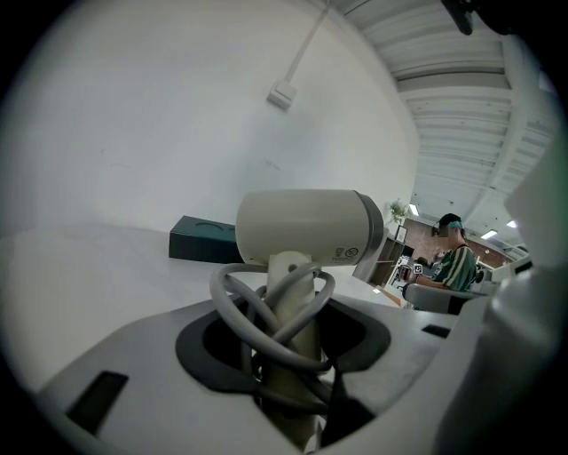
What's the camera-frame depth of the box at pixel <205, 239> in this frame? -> 29.7 centimetres
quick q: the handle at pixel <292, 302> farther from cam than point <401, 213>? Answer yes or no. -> no
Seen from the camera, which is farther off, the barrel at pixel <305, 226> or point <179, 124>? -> point <179, 124>
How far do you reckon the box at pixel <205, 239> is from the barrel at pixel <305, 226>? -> 28.5 centimetres
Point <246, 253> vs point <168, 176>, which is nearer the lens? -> point <246, 253>
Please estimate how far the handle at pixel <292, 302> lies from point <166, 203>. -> 46.1 centimetres
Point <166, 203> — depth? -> 33.3 centimetres
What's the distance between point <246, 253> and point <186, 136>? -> 43.6 centimetres
